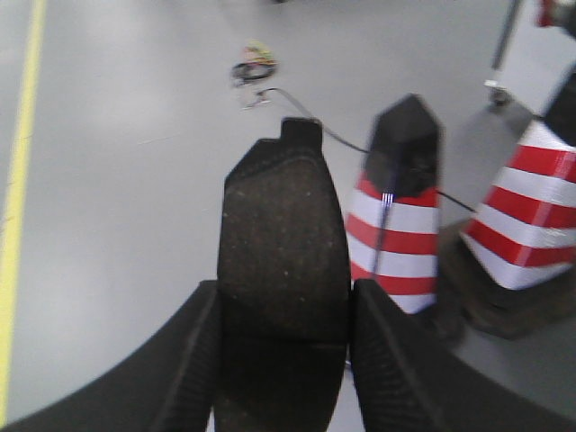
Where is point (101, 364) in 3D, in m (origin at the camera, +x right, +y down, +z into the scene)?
(-0.534, 0.465, 1.275)

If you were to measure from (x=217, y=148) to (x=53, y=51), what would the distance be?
4.487ft

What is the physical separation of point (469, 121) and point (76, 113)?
180.0 centimetres

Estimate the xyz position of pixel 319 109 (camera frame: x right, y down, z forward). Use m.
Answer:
(0.149, -0.442, 2.108)

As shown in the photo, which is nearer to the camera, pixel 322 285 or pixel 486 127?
pixel 322 285

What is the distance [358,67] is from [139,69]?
1175mm

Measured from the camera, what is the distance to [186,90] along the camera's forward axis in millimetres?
2248

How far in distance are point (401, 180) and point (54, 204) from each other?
1.40 metres

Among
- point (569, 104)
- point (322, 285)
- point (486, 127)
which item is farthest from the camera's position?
point (486, 127)

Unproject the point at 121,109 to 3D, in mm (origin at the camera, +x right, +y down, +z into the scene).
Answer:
(-805, -450, 2155)

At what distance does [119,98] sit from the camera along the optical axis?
2216 mm

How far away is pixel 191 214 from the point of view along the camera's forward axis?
1.66 meters

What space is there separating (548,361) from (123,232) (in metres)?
1.39

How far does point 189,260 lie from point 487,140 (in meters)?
1.27

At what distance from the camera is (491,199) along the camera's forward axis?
1.14 meters

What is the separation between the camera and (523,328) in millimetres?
1210

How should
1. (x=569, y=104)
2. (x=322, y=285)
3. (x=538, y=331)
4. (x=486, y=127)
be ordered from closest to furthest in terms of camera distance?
(x=322, y=285), (x=569, y=104), (x=538, y=331), (x=486, y=127)

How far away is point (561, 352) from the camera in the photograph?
119.3 cm

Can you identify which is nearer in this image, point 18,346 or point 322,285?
point 322,285

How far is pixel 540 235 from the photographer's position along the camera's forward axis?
1.03m

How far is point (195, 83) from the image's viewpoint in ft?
7.50

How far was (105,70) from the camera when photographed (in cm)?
240.4

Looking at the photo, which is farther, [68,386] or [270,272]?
[68,386]
